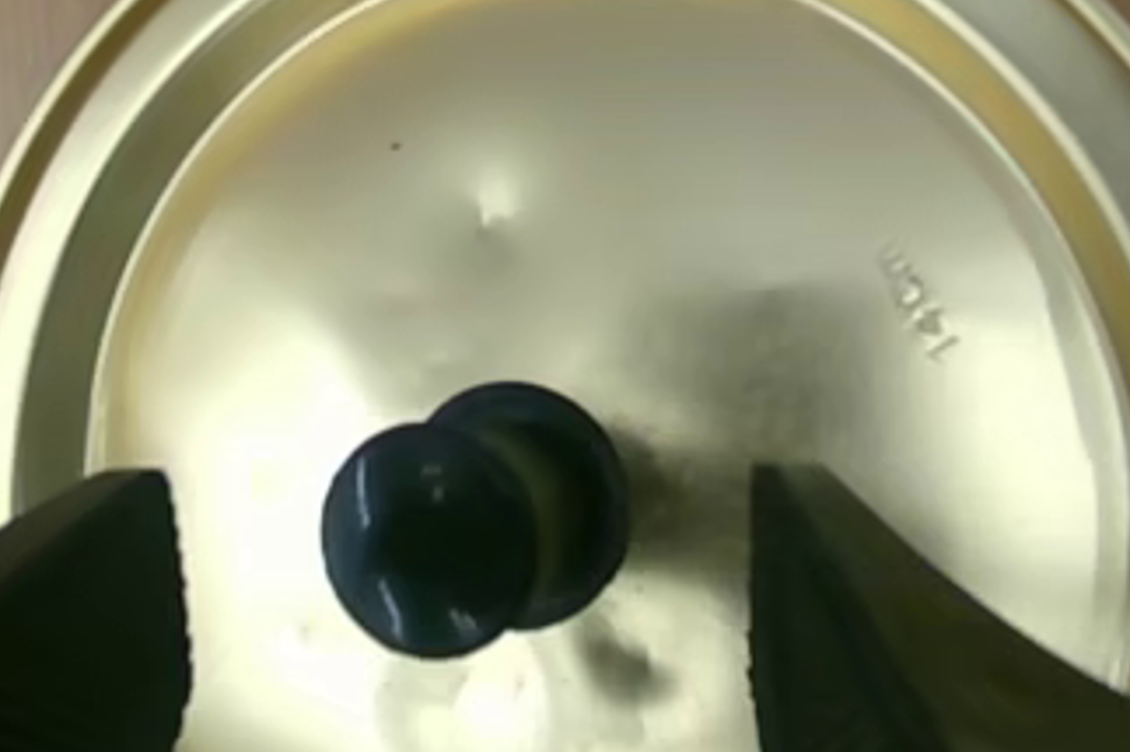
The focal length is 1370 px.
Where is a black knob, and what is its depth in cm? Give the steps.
Pixel: (474, 519)
Endpoints: (427, 422), (525, 627)
Apparent span = sqrt((525 - 427)^2 + (627 - 422)^2) = 227 px
True span: about 2.2 cm
Depth = focal length * true span / apparent span = 1370 * 2.2 / 227 = 13.3 cm
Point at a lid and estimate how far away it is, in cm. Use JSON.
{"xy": [669, 110], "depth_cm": 16.3}
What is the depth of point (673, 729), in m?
0.153
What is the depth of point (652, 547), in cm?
15.6
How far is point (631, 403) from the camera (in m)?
0.159
